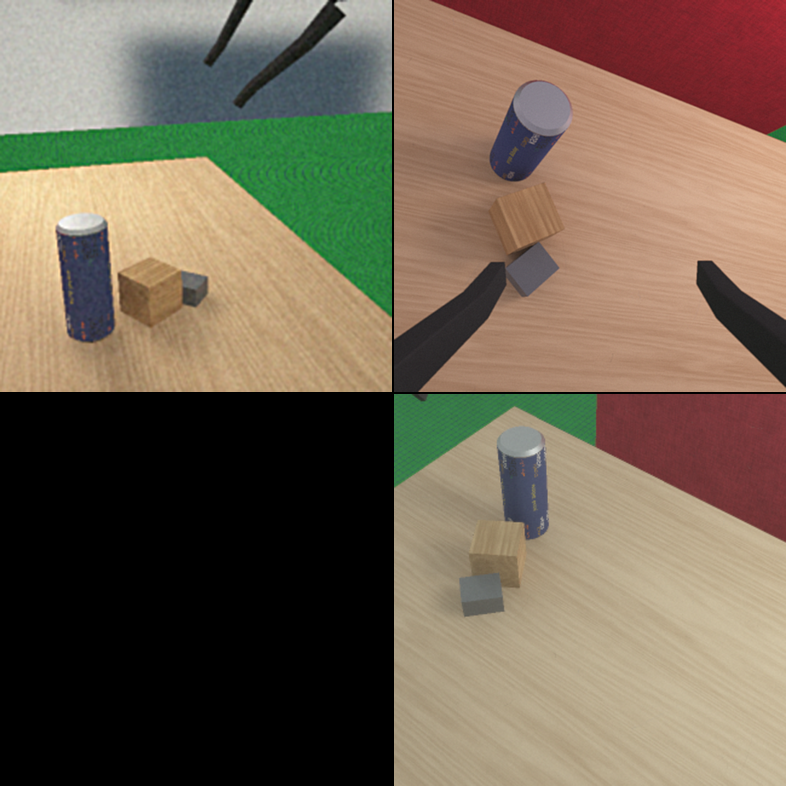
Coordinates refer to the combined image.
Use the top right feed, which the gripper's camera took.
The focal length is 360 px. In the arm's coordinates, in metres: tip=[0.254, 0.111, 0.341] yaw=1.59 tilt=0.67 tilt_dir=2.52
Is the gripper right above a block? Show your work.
Block: at (530, 270)
Spot straight below the gripper: (489, 296)
Error right in the image: about 0.035 m
Error up in the image: about 0.025 m
Image right, in the arm's axes = (cos(yaw), sin(yaw)) = (cos(1.59), sin(1.59)) = (-0.019, 1.000)
Image up, in the arm's axes = (-sin(yaw), cos(yaw)) = (-1.000, -0.019)
Move = error right * image right + error up * image up = 0.035 * (-0.019, 1.000) + 0.025 * (-1.000, -0.019) = (-0.026, 0.035) m
Goal = tip + move = (0.254, 0.111) + (-0.026, 0.035) = (0.228, 0.146) m
Length of the move = sqrt((-0.026)^2 + 0.035^2) = 0.044 m
Lined up (within 0.02 m)? 0.044 >= 0.02, so no
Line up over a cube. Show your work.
Cube: at (525, 218)
Spot straight below the gripper: (489, 296)
Error right in the image: about 0.020 m
Error up in the image: about 0.073 m
Image right, in the arm's axes = (cos(yaw), sin(yaw)) = (cos(1.59), sin(1.59)) = (-0.019, 1.000)
Image up, in the arm's axes = (-sin(yaw), cos(yaw)) = (-1.000, -0.019)
Move = error right * image right + error up * image up = 0.020 * (-0.019, 1.000) + 0.073 * (-1.000, -0.019) = (-0.073, 0.019) m
Goal = tip + move = (0.254, 0.111) + (-0.073, 0.019) = (0.181, 0.130) m
Length of the move = sqrt((-0.073)^2 + 0.019^2) = 0.075 m
Lined up to begin with (within 0.02 m)? 0.075 >= 0.02, so no
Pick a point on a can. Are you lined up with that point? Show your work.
Can: at (529, 130)
Spot straight below the gripper: (489, 296)
Error right in the image: about 0.002 m
Error up in the image: about 0.128 m
Image right, in the arm's axes = (cos(yaw), sin(yaw)) = (cos(1.59), sin(1.59)) = (-0.019, 1.000)
Image up, in the arm's axes = (-sin(yaw), cos(yaw)) = (-1.000, -0.019)
Move = error right * image right + error up * image up = 0.002 * (-0.019, 1.000) + 0.128 * (-1.000, -0.019) = (-0.128, 0.000) m
Goal = tip + move = (0.254, 0.111) + (-0.128, 0.000) = (0.126, 0.111) m
Length of the move = sqrt((-0.128)^2 + 0.000^2) = 0.128 m
Lined up (within 0.02 m)? 0.128 >= 0.02, so no
